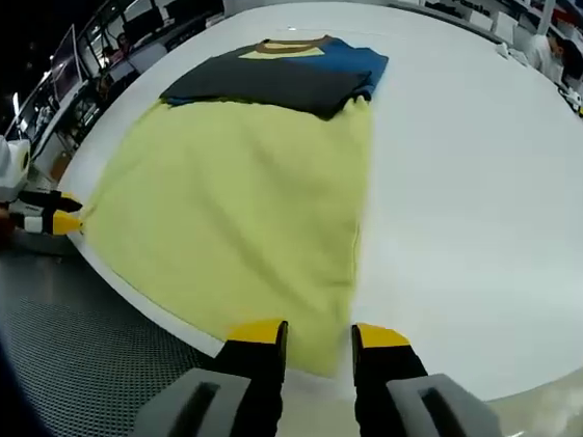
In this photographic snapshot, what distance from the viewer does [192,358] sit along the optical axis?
4.66 inches

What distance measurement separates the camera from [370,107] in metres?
0.189

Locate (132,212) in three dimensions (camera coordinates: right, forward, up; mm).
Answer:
(-167, 185, 7)

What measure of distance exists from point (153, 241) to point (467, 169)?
0.930 feet

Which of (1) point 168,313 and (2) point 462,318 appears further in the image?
(1) point 168,313

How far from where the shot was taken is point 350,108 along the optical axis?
0.186 m

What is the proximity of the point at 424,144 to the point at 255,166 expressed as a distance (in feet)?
0.493

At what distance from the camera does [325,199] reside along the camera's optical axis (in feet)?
0.493

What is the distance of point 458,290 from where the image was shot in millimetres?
108

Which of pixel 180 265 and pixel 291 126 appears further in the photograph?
pixel 291 126

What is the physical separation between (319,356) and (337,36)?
0.484m

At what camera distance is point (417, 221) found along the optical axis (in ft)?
0.441

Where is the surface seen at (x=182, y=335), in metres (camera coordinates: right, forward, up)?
(-0.080, 0.126, -0.082)

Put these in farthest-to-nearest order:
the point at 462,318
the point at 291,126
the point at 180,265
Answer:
the point at 291,126 → the point at 180,265 → the point at 462,318

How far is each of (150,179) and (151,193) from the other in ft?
0.075

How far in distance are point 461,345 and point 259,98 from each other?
0.291 meters

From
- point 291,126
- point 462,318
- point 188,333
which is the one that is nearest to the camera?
point 462,318

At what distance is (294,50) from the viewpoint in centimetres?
28.0

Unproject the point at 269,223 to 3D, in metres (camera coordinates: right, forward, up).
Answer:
(-0.015, 0.150, -0.004)

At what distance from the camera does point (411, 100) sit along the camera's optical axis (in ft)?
0.636

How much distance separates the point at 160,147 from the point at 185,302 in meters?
0.185

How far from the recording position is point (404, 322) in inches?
4.27

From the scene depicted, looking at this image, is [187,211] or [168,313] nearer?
[168,313]
